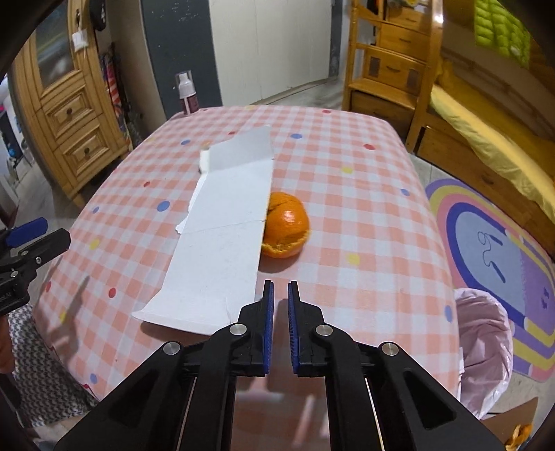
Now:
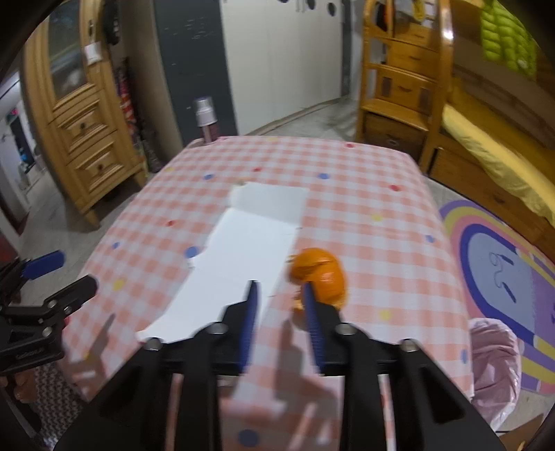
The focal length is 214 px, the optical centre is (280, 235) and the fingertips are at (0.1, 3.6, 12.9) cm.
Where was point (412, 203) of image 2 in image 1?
[387, 160]
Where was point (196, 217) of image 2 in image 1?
[172, 176]
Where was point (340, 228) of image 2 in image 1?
[308, 178]
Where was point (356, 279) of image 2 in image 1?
[322, 223]
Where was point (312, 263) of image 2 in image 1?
[273, 202]
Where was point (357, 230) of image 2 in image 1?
[325, 180]
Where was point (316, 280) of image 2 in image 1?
[276, 217]
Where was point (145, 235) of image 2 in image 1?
[123, 196]
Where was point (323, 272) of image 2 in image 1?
[283, 210]
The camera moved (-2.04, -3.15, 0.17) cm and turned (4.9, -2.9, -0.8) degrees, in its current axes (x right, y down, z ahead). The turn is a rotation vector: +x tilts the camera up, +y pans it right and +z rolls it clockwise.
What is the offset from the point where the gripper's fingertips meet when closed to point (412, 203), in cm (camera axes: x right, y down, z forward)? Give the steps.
In image 1: (387, 160)
Lens distortion: too large to triangulate
Estimated depth ~ 23.2 cm
Right of the camera ~ 16.8 cm
Down from the camera ~ -4.1 cm
From the fingertips = (right, down, depth) - fingertips = (16.8, -4.1, 23.2) - (0.1, 3.6, 12.9) = (16.7, -7.7, 10.3) cm
If I closed now, would that point be between the fingertips? no
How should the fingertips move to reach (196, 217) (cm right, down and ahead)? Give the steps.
In image 1: (172, 176)
Lens distortion: too large to triangulate
Estimated depth ~ 23.3 cm
Right of the camera ~ -9.7 cm
Down from the camera ~ -2.1 cm
From the fingertips = (right, down, depth) - fingertips = (-9.7, -2.1, 23.3) - (0.1, 3.6, 12.9) = (-9.8, -5.7, 10.4) cm
If I closed now, would that point be between the fingertips? no
